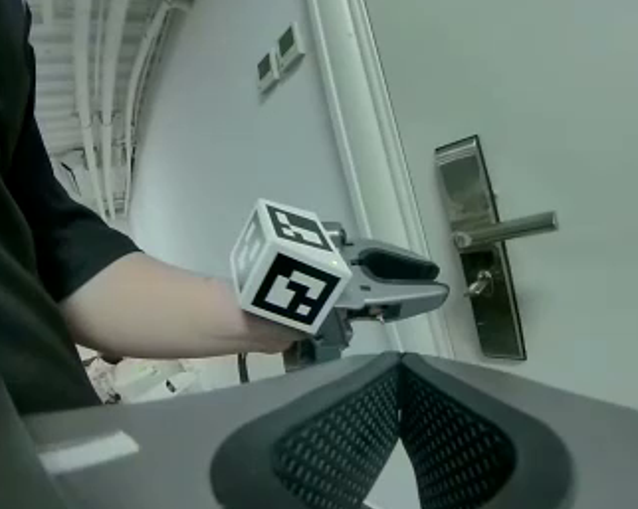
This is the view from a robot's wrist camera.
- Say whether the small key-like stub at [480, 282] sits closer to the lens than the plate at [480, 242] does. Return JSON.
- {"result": false}
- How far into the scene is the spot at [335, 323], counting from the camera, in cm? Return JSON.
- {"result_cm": 26.8}
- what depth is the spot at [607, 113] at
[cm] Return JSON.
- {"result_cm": 19.8}
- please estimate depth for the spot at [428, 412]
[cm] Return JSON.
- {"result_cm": 8.5}
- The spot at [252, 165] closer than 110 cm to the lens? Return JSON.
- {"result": true}
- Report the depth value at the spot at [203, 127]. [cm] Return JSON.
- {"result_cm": 112.9}
